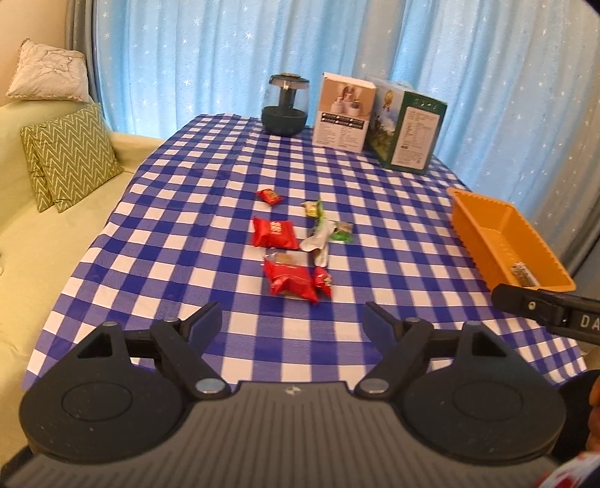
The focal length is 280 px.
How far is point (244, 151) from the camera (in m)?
0.605
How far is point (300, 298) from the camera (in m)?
0.321
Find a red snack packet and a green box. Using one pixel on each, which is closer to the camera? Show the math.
Red snack packet: pixel (269, 232), depth ≈ 36.6 cm
Green box: pixel (407, 119), depth ≈ 57.1 cm
Depths: 36.6 < 57.1
Answer: red snack packet
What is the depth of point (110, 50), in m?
0.898
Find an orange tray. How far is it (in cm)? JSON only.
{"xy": [497, 236], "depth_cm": 50.2}
